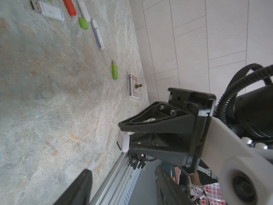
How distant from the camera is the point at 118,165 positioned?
1.054 ft

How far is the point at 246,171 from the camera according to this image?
9.5 centimetres

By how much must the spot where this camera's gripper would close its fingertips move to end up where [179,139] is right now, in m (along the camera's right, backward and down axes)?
(0.063, -0.056, -0.011)

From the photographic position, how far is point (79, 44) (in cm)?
24.3

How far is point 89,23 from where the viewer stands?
27.8 cm

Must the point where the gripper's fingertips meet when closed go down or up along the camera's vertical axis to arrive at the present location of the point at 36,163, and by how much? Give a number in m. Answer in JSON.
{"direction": "down", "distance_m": 0.027}

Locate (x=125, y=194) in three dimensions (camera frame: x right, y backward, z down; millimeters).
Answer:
(-36, -329, 257)

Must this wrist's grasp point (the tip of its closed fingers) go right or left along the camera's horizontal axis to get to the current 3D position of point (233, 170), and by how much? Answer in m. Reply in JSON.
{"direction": "right", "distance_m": 0.092}

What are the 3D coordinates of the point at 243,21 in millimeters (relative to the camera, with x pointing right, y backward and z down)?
(427, -526, -305)

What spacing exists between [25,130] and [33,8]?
6.73 inches

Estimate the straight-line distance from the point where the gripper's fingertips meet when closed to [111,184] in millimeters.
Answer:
252

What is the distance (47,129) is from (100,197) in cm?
19.2

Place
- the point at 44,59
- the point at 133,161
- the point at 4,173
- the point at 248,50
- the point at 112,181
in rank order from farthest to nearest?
1. the point at 248,50
2. the point at 133,161
3. the point at 112,181
4. the point at 44,59
5. the point at 4,173

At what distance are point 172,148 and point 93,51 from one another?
0.887 ft

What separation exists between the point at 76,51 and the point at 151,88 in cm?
54.1

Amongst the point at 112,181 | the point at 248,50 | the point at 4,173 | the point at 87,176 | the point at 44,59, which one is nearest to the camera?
the point at 87,176

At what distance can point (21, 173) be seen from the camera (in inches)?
5.10

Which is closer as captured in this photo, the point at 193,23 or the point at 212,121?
the point at 212,121

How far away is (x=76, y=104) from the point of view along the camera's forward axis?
8.59 inches

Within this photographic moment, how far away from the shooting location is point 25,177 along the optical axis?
0.433 ft

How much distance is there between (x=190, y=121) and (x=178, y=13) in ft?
1.994

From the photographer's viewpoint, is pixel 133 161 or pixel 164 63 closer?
pixel 133 161

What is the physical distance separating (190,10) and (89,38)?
1.658 ft

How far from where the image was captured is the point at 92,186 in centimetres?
23.3

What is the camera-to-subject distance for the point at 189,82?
2.166ft

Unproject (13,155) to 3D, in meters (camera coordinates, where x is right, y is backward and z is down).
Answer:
(-0.154, -0.124, 0.062)

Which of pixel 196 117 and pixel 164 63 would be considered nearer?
pixel 196 117
